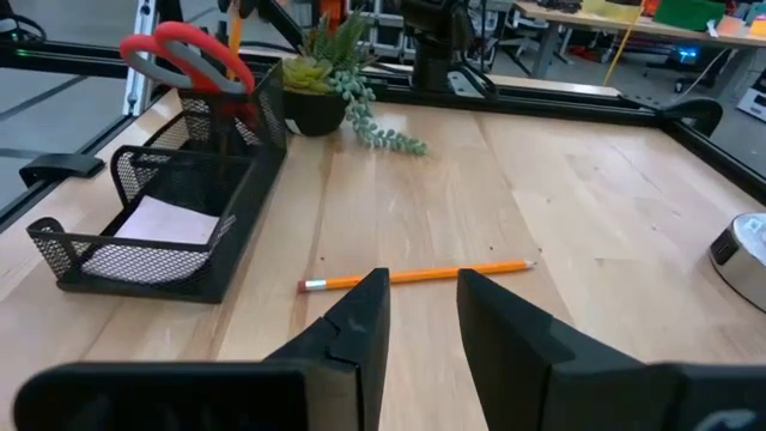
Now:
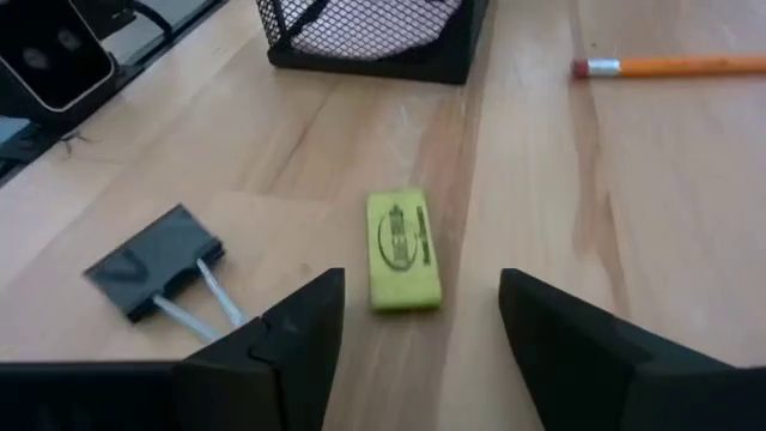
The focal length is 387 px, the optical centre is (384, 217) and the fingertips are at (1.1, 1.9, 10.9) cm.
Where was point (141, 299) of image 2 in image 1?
out of view
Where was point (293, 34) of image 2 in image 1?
[83, 261]
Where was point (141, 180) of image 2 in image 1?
out of view
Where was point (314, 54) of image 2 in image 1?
[100, 280]
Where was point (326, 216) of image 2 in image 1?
out of view
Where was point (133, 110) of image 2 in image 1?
out of view
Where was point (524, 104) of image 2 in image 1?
[261, 316]
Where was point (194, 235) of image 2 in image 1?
out of view
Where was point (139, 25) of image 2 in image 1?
out of view
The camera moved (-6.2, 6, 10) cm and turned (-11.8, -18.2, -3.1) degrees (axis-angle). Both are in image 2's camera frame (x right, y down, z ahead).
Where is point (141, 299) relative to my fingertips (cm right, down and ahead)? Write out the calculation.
Match in image 1: out of view, so can't triangulate
Depth ≈ 11.1 cm
Right of the camera = (x − centre x) × depth ÷ focal length = (141 − 384) × 11.1 ÷ 387 = -7.0 cm
Down from the camera = (y − centre y) × depth ÷ focal length = (299 − 217) × 11.1 ÷ 387 = 2.4 cm
Offset = (right, down, depth) − fingertips = (-7.0, 2.4, 11.1) − (1.1, 1.9, 10.9) = (-8.1, 0.5, 0.2) cm
Between the fingers? no
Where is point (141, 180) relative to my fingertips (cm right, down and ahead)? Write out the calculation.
Match in image 1: out of view, so can't triangulate
Depth ≈ 15.7 cm
Right of the camera = (x − centre x) × depth ÷ focal length = (141 − 384) × 15.7 ÷ 387 = -9.9 cm
Down from the camera = (y − centre y) × depth ÷ focal length = (180 − 217) × 15.7 ÷ 387 = -1.5 cm
Offset = (right, down, depth) − fingertips = (-9.9, -1.5, 15.7) − (1.1, 1.9, 10.9) = (-11.0, -3.4, 4.8) cm
Between the fingers? no
